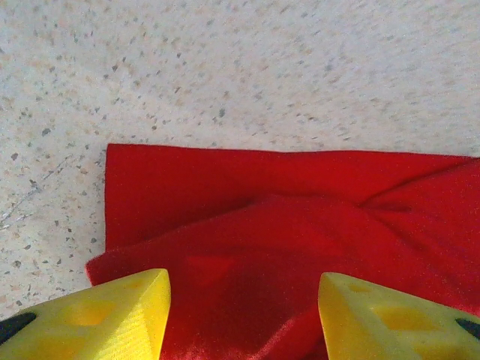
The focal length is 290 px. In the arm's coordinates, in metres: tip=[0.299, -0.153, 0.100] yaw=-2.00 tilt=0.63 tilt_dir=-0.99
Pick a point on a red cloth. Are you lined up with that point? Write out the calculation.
Red cloth: at (245, 228)
Going straight down, the gripper lands at: (213, 261)
Gap right in the picture ≈ 0.019 m
Gap up in the picture ≈ 0.013 m
Picture right, in the arm's axes = (cos(yaw), sin(yaw)) = (cos(-2.00), sin(-2.00)) = (-0.416, -0.909)
Picture up, in the arm's axes = (-sin(yaw), cos(yaw)) = (0.909, -0.416)
Move = gap right × picture right + gap up × picture up = 0.019 × (-0.416, -0.909) + 0.013 × (0.909, -0.416) = (0.004, -0.023) m
Goal = tip + move = (0.299, -0.153) + (0.004, -0.023) = (0.303, -0.176) m
Length of the move = √(0.004² + (-0.023)²) = 0.023 m
Lined up (within 0.02 m)? 0.023 ≥ 0.02, so no
